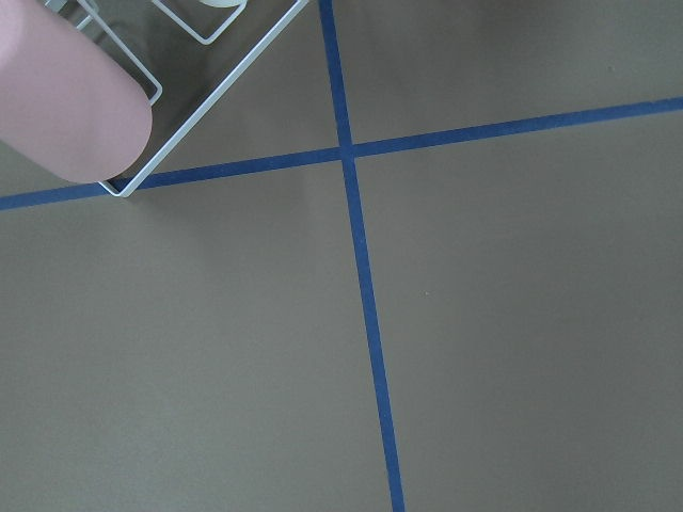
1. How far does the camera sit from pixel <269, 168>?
14.9 inches
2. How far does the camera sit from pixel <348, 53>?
14.7 inches
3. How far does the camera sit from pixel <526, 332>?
15.4 inches
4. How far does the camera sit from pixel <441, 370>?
15.4 inches
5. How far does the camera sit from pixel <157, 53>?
14.7 inches
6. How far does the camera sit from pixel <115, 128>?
11.4 inches
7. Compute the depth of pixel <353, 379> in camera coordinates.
15.4 inches
